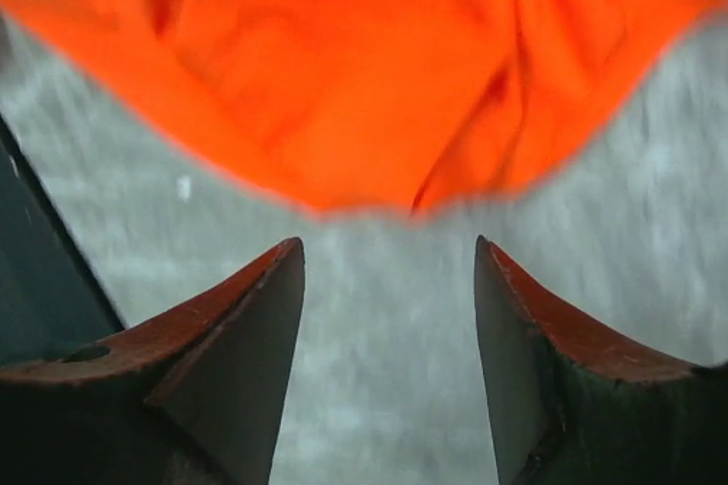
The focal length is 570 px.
gripper approach offset of the orange t-shirt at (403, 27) (inches): 5.2
sideways move to the orange t-shirt (inches; count left as positive): -0.1
